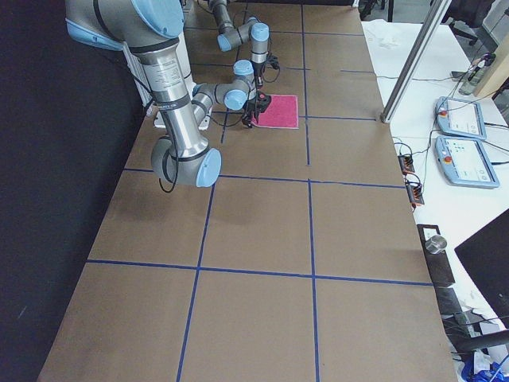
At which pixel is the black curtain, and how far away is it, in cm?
(72, 111), 101.7 cm
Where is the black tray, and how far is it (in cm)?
(438, 268), 106.1 cm
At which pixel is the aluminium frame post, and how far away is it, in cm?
(435, 14), 102.1 cm
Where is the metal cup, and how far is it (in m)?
(437, 243), 1.094 m
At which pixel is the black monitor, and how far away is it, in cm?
(484, 257), 88.4 cm
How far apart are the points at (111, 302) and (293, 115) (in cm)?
110.7
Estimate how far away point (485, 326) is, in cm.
98.4
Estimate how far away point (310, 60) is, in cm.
176.3
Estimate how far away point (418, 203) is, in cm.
127.3
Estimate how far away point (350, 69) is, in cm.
170.2
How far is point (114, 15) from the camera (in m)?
0.60
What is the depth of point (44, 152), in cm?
89.8
